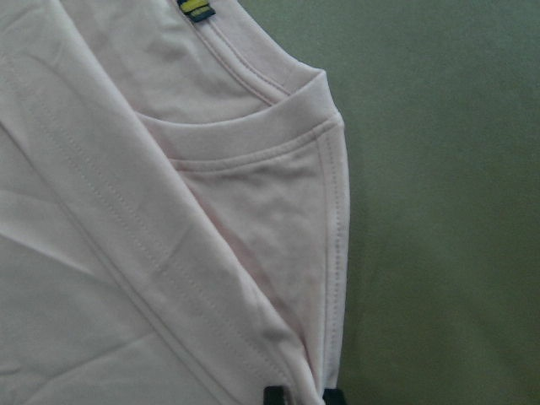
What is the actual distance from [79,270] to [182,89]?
0.087m

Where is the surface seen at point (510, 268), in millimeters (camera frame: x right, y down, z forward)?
(96, 27, 156)

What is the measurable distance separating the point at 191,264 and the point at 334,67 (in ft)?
0.340

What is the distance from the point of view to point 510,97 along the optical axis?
0.165m

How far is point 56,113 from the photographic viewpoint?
0.167 metres

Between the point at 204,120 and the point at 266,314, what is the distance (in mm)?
85

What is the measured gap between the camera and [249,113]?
168 millimetres

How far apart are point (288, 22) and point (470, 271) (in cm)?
13.1

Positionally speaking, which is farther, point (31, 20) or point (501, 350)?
point (31, 20)

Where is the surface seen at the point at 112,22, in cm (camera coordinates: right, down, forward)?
(-7.2, -8.1, 17.6)

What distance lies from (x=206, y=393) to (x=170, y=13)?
0.161 metres

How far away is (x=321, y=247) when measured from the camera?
15.8 centimetres

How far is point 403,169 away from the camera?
16.3 centimetres

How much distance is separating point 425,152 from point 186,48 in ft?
0.370

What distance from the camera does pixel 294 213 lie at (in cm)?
16.1

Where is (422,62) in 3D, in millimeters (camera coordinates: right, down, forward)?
(66, -60, 169)

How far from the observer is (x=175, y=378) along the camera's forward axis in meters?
0.151

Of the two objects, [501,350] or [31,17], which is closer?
[501,350]

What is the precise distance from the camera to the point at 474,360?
0.152 meters

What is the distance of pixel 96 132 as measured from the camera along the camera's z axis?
0.164 m
